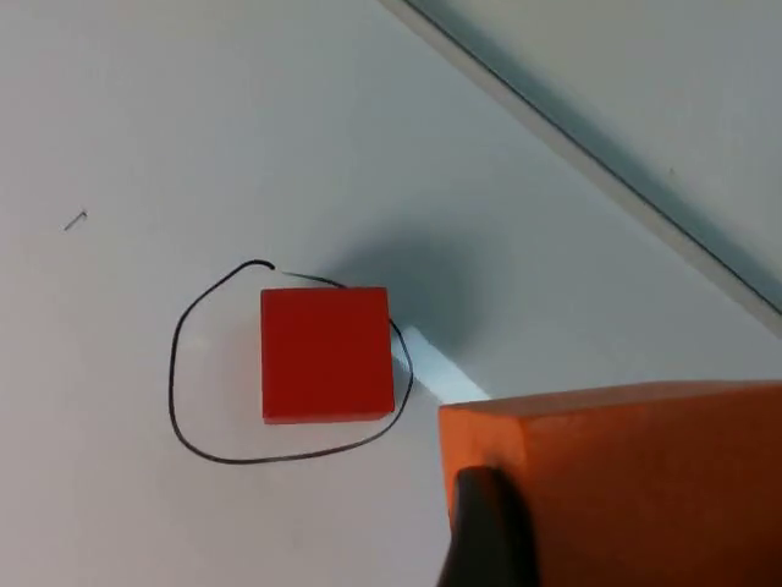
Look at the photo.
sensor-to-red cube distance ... 10.8 inches
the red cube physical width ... 1.9 inches
